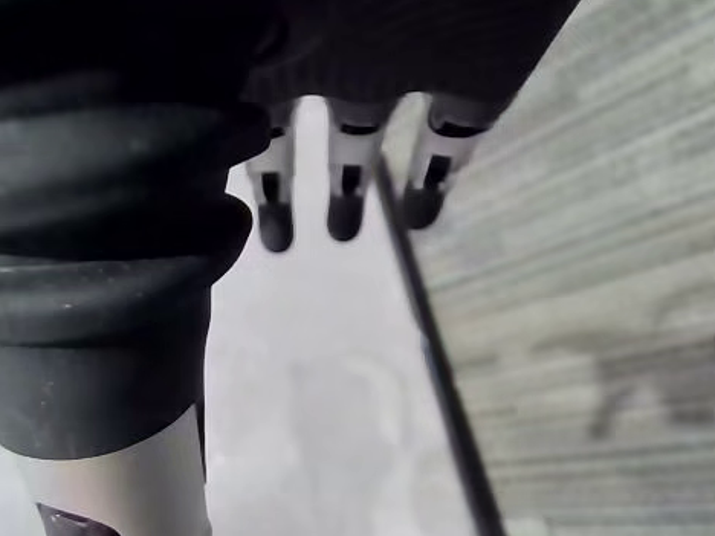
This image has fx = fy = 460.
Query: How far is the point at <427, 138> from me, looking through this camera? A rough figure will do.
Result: 14 cm
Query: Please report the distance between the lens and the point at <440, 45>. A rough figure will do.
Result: 8 cm
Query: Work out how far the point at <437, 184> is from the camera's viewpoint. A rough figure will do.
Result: 17 cm
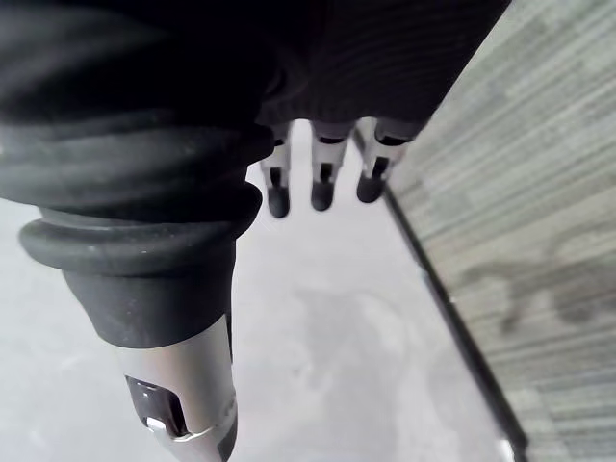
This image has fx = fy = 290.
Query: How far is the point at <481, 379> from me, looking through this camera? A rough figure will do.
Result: 52 cm
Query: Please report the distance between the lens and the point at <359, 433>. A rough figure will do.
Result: 31 cm
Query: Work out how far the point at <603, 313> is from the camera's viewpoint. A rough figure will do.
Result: 42 cm
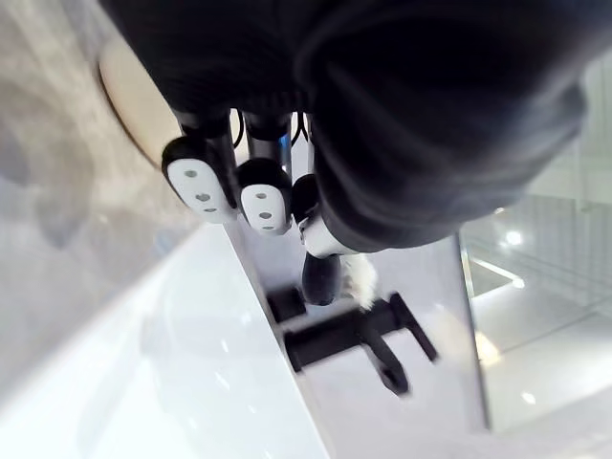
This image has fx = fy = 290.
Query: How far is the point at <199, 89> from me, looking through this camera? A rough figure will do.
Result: 7 cm
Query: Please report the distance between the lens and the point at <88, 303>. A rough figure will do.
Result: 18 cm
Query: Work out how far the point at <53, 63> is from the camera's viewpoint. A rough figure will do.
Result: 19 cm
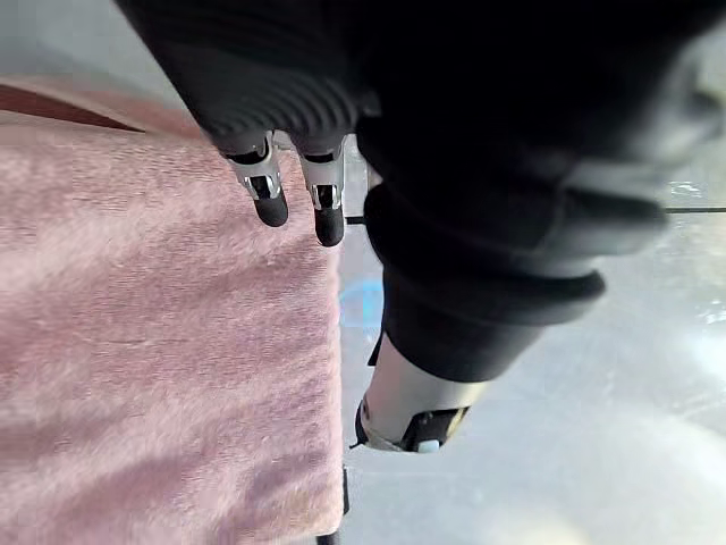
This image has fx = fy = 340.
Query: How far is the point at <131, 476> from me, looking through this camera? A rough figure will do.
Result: 20 cm
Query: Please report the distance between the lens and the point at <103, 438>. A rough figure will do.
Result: 19 cm
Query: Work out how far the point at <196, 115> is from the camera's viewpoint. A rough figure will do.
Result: 8 cm
